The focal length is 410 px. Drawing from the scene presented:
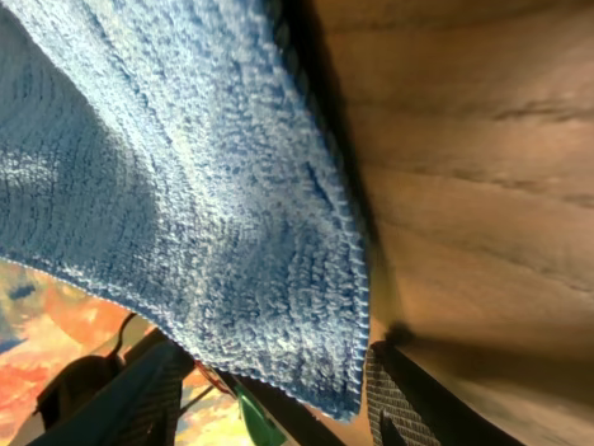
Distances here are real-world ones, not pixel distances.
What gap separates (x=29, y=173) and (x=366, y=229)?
0.382ft

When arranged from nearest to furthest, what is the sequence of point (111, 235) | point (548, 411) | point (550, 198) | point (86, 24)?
point (550, 198), point (548, 411), point (86, 24), point (111, 235)

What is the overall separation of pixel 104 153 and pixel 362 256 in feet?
0.302

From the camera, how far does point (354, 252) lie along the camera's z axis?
0.071m

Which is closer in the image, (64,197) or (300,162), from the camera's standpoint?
(300,162)

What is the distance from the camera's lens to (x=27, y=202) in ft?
0.419

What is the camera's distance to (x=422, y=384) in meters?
0.072

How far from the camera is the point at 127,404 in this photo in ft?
0.208

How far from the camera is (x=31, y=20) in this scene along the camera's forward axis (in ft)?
0.352

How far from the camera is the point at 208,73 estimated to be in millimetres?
64

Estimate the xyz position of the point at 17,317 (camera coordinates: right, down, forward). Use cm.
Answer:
(-76.8, 25.8, 107.7)

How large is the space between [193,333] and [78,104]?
81 mm

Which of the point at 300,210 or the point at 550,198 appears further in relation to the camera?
the point at 300,210

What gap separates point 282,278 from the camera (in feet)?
0.272

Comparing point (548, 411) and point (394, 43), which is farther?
point (548, 411)

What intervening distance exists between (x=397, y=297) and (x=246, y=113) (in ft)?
0.136

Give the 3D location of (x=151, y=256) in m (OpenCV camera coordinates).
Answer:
(-0.041, 0.009, 0.114)

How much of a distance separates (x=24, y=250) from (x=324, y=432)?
225mm

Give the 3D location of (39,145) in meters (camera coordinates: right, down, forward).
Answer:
(-0.084, -0.025, 0.129)

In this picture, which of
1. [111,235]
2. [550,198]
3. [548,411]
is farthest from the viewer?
[111,235]

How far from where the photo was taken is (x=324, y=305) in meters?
0.079

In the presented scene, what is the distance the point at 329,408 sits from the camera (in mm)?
88

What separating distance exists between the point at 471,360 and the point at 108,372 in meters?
0.420
